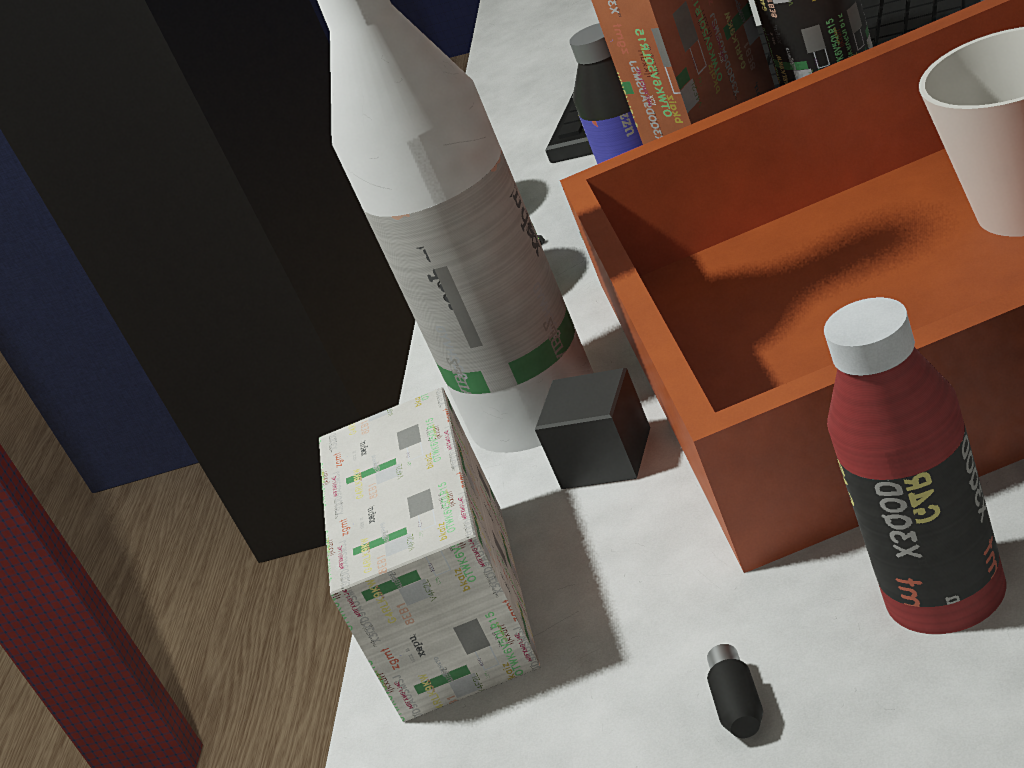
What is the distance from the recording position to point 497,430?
0.82m

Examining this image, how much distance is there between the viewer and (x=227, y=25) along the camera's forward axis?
2.29 m

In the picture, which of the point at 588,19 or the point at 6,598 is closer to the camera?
the point at 588,19

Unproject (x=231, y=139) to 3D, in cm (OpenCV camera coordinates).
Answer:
(-39.6, -34.5, 217.6)

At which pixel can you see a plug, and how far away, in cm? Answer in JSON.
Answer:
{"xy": [733, 692], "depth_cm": 59.7}

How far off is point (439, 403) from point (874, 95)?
340 mm

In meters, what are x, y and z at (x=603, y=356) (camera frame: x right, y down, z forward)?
(0.052, -0.015, 0.870)

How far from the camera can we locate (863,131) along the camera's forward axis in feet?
2.96

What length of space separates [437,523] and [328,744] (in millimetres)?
1542

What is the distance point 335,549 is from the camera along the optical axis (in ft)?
2.18

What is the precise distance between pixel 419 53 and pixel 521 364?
0.548ft

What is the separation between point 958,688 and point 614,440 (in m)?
0.22

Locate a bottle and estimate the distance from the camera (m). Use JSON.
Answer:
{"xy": [910, 473], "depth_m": 0.564}

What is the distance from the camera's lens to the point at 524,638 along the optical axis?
0.67 meters

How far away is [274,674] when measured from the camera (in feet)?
7.50

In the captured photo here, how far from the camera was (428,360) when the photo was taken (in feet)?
3.08

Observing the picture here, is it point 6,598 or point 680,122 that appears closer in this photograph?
point 680,122

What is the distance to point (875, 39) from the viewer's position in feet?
3.44

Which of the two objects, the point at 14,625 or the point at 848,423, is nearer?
the point at 848,423
